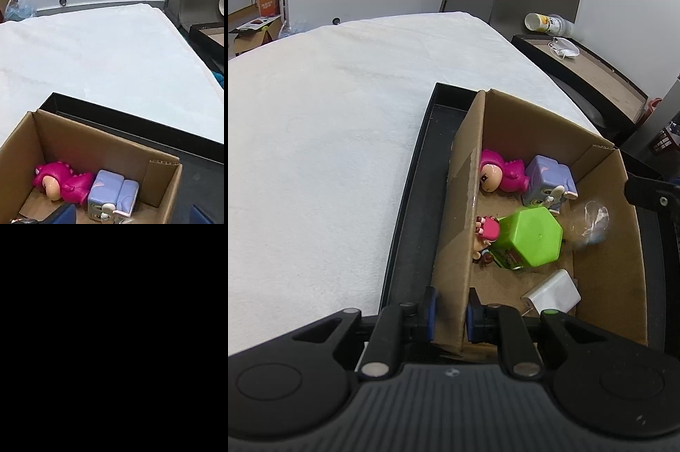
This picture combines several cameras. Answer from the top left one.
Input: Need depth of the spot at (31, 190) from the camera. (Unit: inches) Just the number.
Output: 11.6
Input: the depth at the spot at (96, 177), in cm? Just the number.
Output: 26.6
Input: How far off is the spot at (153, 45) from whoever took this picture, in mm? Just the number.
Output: 531
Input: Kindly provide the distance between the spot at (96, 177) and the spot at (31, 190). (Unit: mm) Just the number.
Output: 86
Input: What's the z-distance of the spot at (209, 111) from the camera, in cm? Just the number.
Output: 40.5
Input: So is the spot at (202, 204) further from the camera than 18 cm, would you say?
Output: yes
